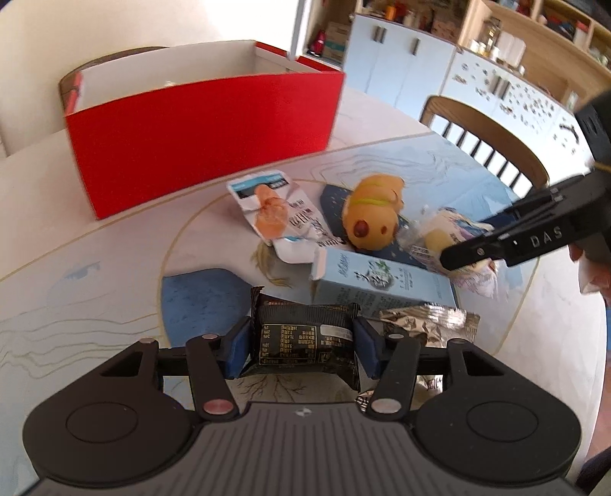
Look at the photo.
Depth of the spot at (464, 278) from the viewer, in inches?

Approximately 7.9 inches

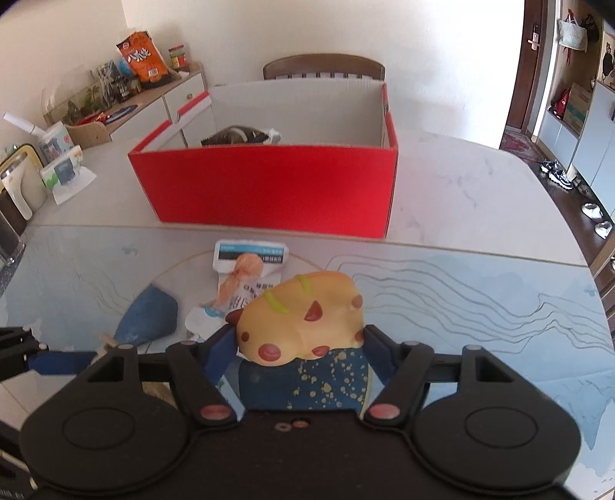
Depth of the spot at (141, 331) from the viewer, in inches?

Approximately 9.7 inches

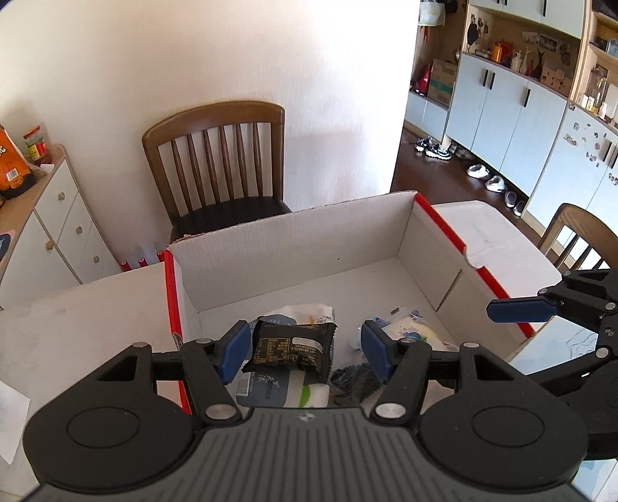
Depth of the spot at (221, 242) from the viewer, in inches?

Approximately 10.5 inches

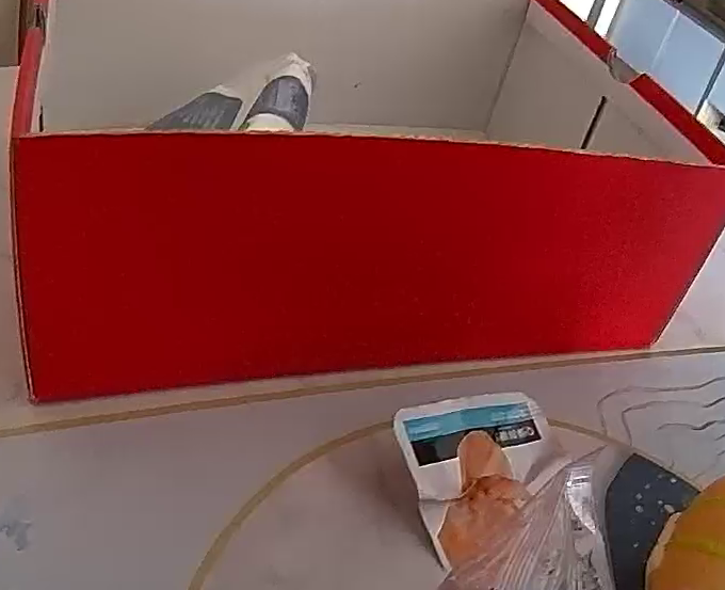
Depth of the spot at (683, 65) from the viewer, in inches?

Approximately 105.0 inches

